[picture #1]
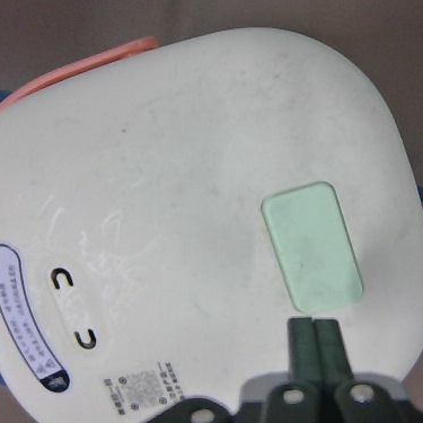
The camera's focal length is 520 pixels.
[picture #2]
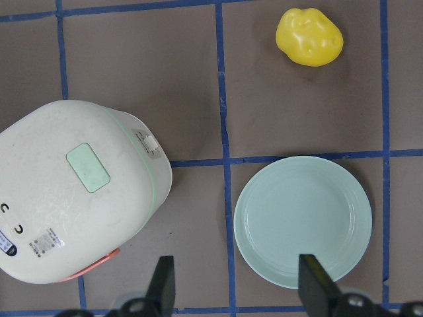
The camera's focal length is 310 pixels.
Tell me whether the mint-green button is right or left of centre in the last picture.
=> Left.
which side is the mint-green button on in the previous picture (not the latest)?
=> Right.
